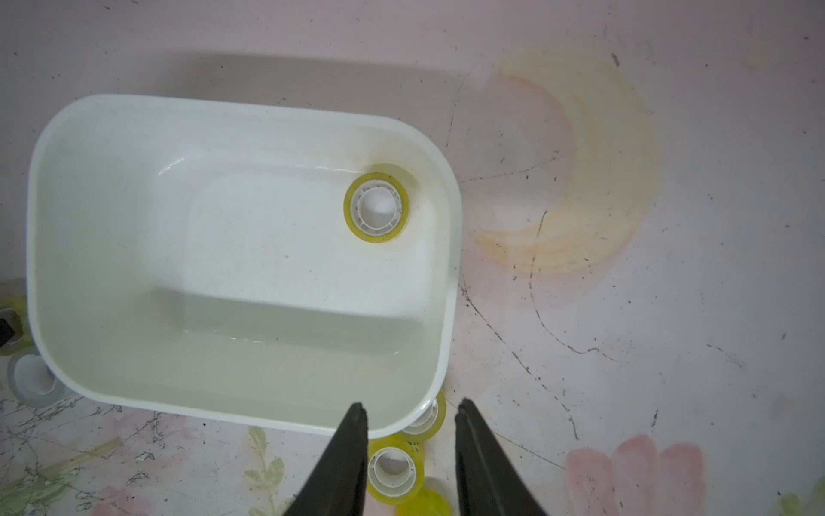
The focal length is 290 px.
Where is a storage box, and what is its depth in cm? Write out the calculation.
Position in the image: (249, 109)
Edge pixels: (226, 421), (254, 104)
Apparent size = √((254 − 226)² + (421 − 104)²) = 318 px
Physical size ≈ 16.6 cm
Distance from the camera = focal length × physical size ÷ apparent size = 290 × 16.6 ÷ 318 = 15.1 cm
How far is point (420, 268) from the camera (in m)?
0.218
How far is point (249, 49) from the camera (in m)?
0.219
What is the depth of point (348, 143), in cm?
18.6
